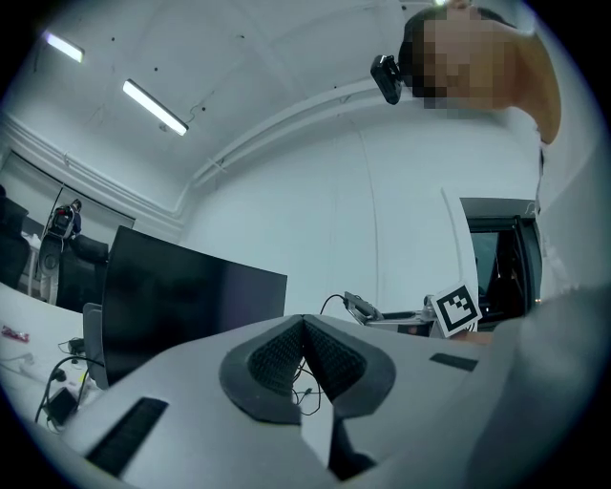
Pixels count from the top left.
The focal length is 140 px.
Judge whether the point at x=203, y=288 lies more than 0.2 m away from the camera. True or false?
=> True.
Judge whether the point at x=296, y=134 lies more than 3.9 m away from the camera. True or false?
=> False.
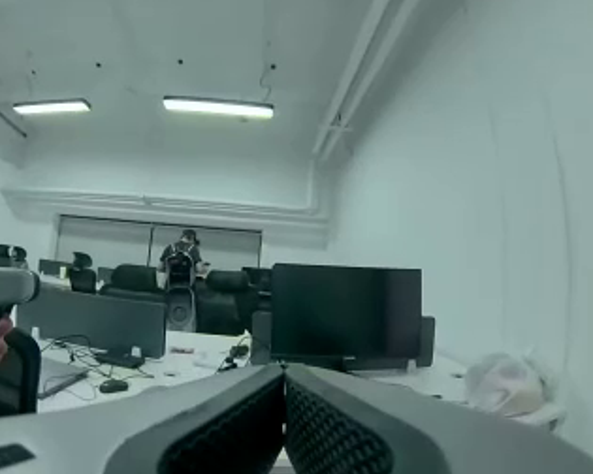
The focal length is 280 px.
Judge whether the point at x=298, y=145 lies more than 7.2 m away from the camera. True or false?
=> False.
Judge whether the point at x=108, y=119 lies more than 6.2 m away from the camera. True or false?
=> False.
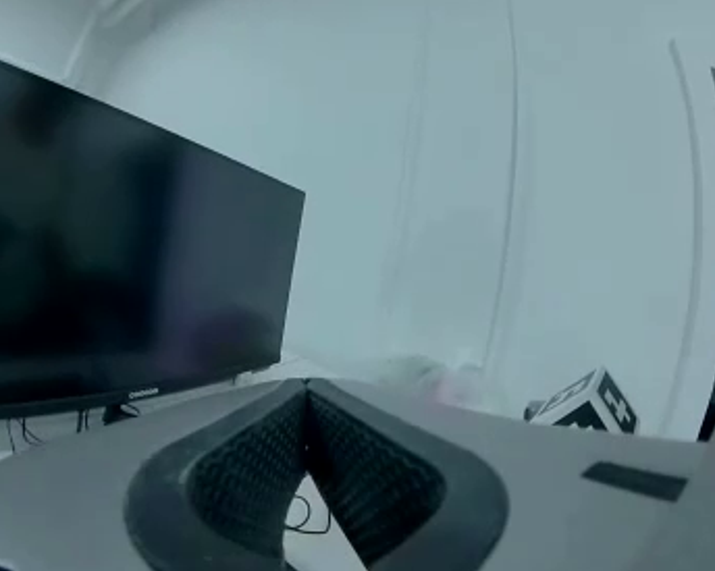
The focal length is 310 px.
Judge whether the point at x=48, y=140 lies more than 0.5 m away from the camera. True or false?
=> False.
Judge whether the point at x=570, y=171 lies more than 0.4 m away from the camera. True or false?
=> True.
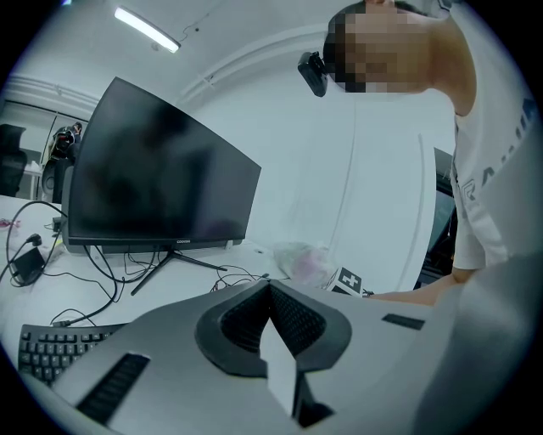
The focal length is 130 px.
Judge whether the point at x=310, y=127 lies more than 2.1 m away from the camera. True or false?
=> False.
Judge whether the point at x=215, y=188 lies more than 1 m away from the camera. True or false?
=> False.
